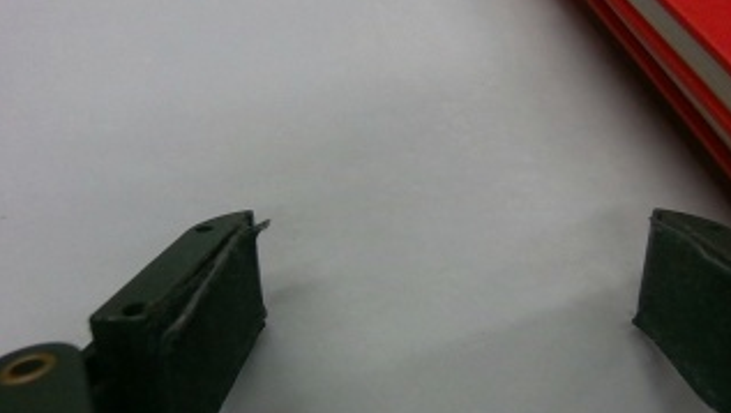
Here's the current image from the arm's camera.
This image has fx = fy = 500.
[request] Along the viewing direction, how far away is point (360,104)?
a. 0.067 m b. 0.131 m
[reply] b
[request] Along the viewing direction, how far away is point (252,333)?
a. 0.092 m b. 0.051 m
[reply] a
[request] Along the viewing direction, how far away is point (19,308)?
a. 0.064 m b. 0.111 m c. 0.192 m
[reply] b
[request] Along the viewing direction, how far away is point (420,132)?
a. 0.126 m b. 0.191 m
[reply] a
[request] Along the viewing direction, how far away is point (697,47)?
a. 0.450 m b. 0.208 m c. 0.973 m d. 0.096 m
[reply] d
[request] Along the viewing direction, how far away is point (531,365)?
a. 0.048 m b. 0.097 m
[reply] b
